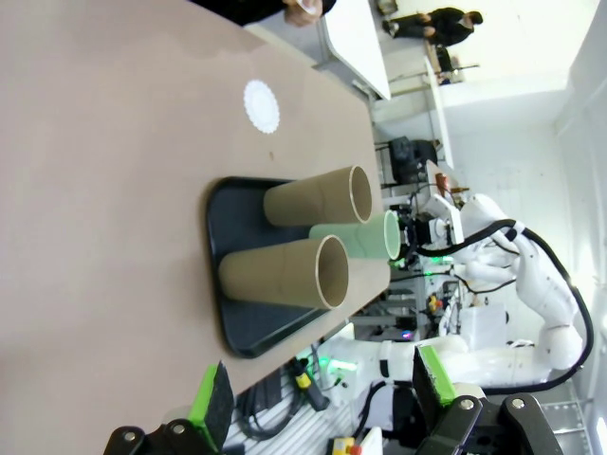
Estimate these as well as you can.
**Question:** How far does pixel 53,190 lie from the point of view of this shot (cm)? Number only.
**Answer:** 27

**Question:** closer to camera: pixel 590,221 or pixel 142,240?
**Answer:** pixel 142,240

**Question:** Any idea how far pixel 590,221 is from pixel 510,299 (cm)? Number only.
**Answer:** 149

**Question:** What's the camera depth reading for pixel 581,208 (cm)? Number only.
**Answer:** 327

**Question:** How far back from the lens is pixel 510,299 (cm)? Number only.
**Answer:** 394

**Question:** How far off is pixel 186,13 from whoever took this picture (cm)? Number only.
**Answer:** 42

